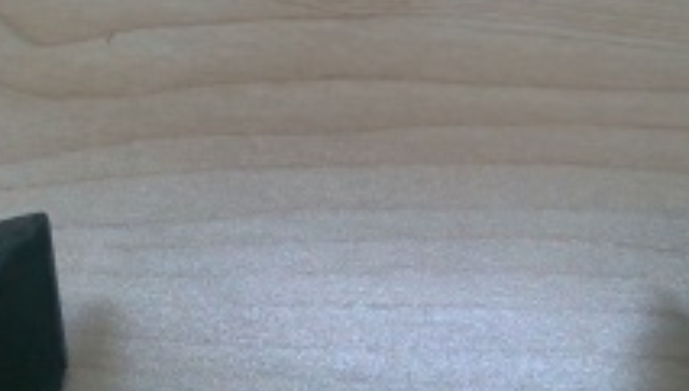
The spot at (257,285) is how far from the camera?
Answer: roughly 10.4 centimeters
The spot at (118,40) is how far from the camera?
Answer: roughly 12.4 centimeters
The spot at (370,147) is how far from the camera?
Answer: roughly 11.5 centimeters
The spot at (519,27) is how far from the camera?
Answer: roughly 12.7 centimeters
